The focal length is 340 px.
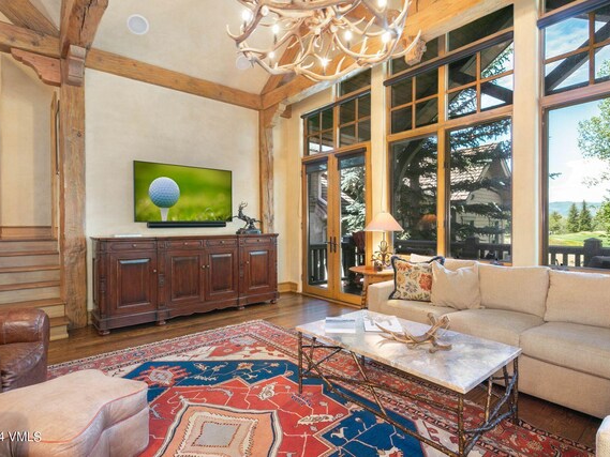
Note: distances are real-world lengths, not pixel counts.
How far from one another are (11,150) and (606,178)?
769 centimetres

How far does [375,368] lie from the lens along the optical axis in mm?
2832

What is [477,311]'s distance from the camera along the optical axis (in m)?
2.84

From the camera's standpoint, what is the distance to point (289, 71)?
8.81 ft

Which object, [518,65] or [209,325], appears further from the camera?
[209,325]

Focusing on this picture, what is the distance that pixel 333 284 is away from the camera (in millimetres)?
5460

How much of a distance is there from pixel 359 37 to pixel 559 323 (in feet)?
13.0

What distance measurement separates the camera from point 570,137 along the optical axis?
3.09 metres

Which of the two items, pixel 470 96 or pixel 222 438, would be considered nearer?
pixel 222 438

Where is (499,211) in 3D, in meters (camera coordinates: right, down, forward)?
(2.01, -0.18, 3.55)

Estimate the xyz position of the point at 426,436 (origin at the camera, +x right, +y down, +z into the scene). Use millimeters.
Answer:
(679, 1165, 1922)

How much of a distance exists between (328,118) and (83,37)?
132 inches

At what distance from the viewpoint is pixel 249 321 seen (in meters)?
4.26

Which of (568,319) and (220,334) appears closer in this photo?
(568,319)

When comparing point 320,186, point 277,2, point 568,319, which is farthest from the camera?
point 320,186

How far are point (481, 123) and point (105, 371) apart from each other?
14.1ft

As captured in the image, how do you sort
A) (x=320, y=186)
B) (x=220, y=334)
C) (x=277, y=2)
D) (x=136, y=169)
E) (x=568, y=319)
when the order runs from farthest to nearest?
1. (x=320, y=186)
2. (x=136, y=169)
3. (x=220, y=334)
4. (x=568, y=319)
5. (x=277, y=2)

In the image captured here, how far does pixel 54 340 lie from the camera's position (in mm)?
3613

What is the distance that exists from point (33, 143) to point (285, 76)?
4.23 meters

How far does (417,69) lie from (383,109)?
0.63m

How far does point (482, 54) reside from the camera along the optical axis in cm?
367

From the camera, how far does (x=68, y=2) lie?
11.5 feet

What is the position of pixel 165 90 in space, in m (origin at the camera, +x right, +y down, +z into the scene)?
(-1.96, -1.95, 4.87)
